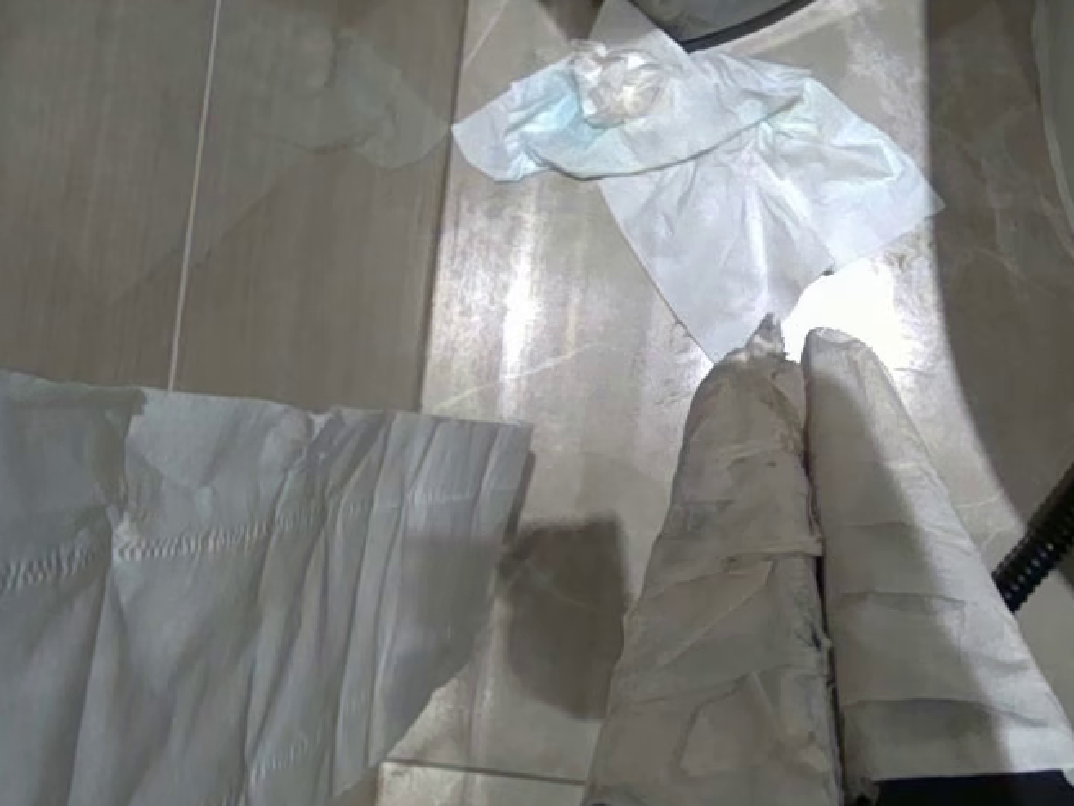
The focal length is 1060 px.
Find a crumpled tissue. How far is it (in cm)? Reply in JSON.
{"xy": [707, 172], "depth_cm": 63.1}
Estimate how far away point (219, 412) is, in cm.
18.1
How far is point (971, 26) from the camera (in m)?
0.65
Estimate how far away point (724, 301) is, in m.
0.63
